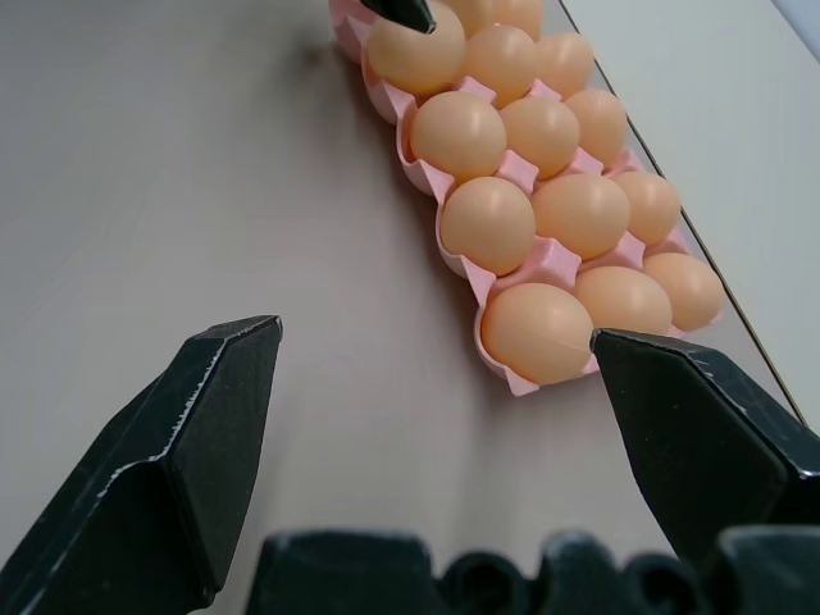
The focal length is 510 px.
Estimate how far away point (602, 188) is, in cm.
21.6
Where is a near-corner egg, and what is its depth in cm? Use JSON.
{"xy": [622, 297], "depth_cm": 19.9}
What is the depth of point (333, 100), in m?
0.251
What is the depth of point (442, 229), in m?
0.206
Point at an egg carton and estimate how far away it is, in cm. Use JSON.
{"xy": [551, 263], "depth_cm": 20.9}
